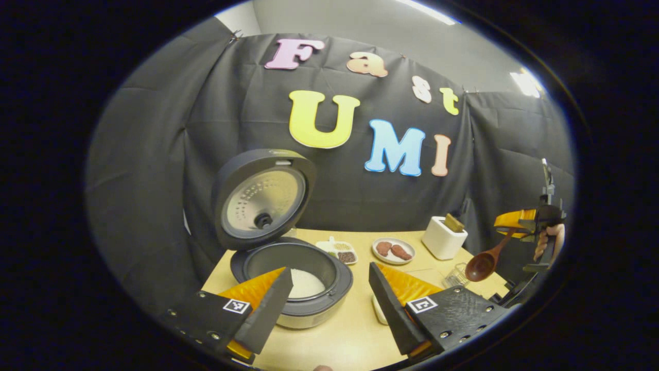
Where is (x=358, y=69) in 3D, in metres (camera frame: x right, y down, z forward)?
(0.152, -0.764, 0.669)

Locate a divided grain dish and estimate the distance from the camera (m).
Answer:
(337, 250), 0.660 m

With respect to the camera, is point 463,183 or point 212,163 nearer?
point 212,163

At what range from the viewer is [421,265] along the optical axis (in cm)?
58.4

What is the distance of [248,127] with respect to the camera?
2.219ft

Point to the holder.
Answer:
(444, 238)

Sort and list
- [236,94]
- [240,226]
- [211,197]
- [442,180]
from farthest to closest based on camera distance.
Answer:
[442,180]
[236,94]
[240,226]
[211,197]

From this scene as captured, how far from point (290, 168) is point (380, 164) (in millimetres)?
638

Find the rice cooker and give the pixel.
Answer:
(296,288)

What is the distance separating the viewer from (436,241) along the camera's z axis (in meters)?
0.661

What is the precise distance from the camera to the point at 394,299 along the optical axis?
7.6 cm

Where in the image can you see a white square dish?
(378,308)

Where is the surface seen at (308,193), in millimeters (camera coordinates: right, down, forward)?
(-57, 8, 412)

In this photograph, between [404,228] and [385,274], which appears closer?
[385,274]

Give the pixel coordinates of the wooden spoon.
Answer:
(484, 262)

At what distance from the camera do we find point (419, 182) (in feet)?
2.995

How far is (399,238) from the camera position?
852mm

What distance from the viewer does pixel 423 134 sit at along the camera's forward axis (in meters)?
0.823

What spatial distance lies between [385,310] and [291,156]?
286 millimetres

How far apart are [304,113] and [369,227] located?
0.796 metres

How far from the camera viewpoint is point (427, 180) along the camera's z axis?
918 mm

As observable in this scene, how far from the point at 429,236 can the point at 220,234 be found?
2.970ft
